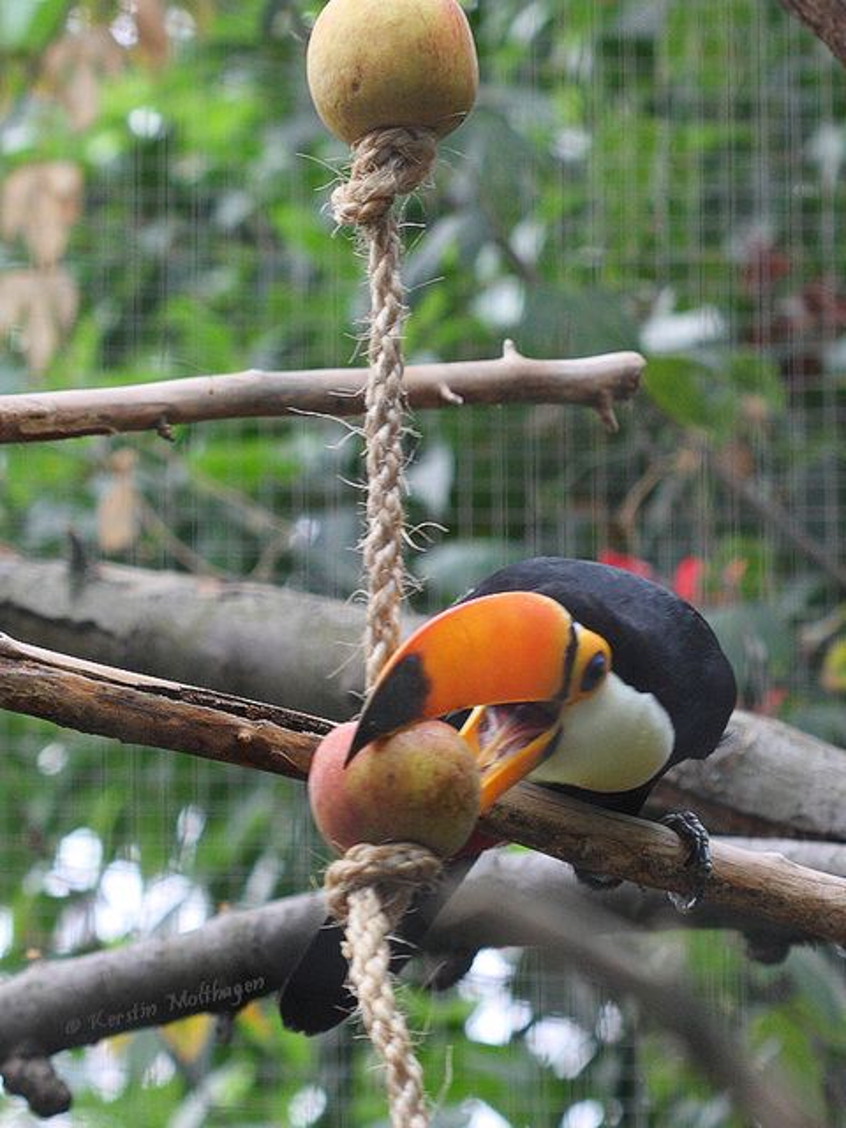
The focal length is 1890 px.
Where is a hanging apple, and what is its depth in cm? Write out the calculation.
Pixel: (397, 788)
Endpoints: (309, 790), (480, 788)
Apparent size = √((480 − 309)² + (790 − 788)²) = 171 px
Real size ≈ 7.0 cm
Distance = focal length × real size ÷ apparent size = 1890 × 7.0 ÷ 171 = 77.4 cm
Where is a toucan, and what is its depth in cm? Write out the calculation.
Pixel: (545, 709)
Endpoints: (281, 998), (672, 593)
Apparent size = √((672 − 281)² + (998 − 593)²) = 563 px
Real size ≈ 29.4 cm
Distance = focal length × real size ÷ apparent size = 1890 × 29.4 ÷ 563 = 98.7 cm
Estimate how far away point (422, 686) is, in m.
0.77
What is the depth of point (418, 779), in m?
0.77
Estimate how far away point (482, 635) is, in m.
0.80
